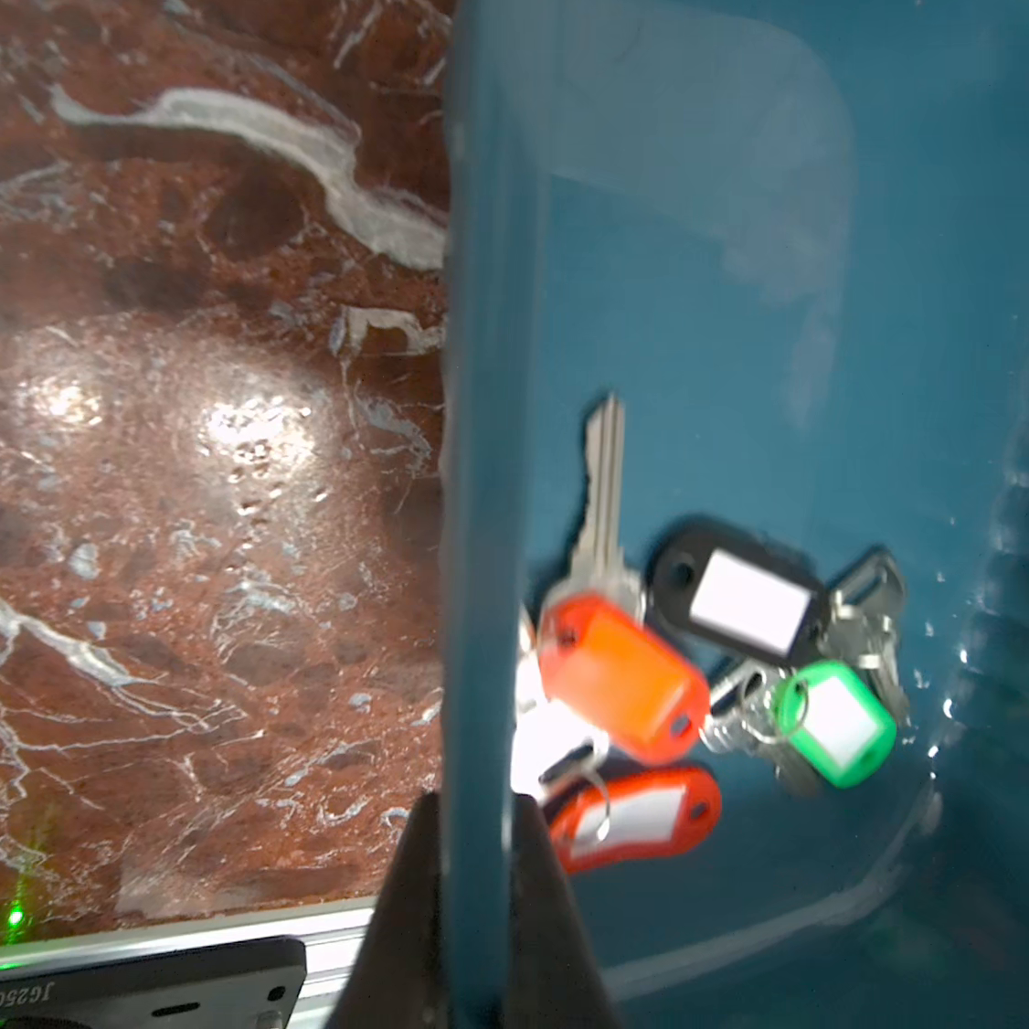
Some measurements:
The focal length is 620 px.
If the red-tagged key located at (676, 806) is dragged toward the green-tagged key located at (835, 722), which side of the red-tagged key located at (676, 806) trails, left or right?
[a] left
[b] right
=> [a] left
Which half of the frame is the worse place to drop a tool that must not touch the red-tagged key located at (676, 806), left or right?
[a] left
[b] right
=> [b] right
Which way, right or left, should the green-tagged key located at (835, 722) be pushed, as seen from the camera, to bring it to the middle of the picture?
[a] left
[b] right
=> [a] left
